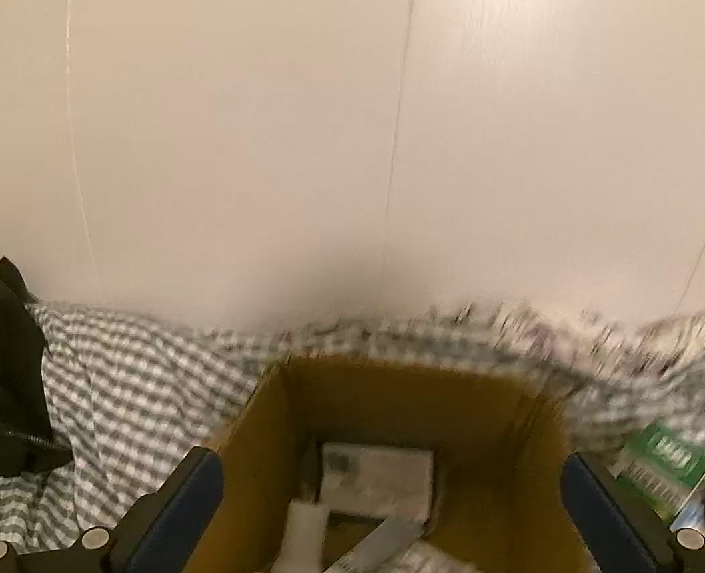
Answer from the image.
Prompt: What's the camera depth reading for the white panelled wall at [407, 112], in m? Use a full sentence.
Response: The white panelled wall at [407, 112] sits 0.378 m from the camera.

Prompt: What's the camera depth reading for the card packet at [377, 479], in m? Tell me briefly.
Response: The card packet at [377, 479] sits 0.348 m from the camera.

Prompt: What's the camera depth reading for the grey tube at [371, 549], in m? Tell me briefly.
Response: The grey tube at [371, 549] sits 0.282 m from the camera.

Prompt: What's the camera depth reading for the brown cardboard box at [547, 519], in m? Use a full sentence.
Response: The brown cardboard box at [547, 519] sits 0.232 m from the camera.

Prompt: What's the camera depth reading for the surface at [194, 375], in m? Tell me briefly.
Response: The surface at [194, 375] sits 0.415 m from the camera.

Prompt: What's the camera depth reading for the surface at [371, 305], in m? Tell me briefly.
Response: The surface at [371, 305] sits 0.491 m from the camera.

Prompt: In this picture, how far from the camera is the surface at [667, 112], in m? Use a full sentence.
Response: The picture puts the surface at [667, 112] at a depth of 0.319 m.

